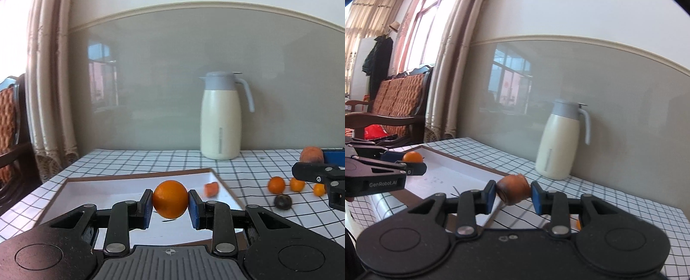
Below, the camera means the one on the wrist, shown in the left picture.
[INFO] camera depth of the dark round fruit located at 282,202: 30.5 cm.
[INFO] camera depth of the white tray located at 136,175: 39.7 cm.
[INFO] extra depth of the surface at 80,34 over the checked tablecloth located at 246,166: 13.9 cm.
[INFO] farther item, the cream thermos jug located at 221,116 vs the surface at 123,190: The cream thermos jug located at 221,116.
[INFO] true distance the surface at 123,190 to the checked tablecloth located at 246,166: 35.2 cm.
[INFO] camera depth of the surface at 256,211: 8.9 cm.
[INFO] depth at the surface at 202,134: 60.2 cm.
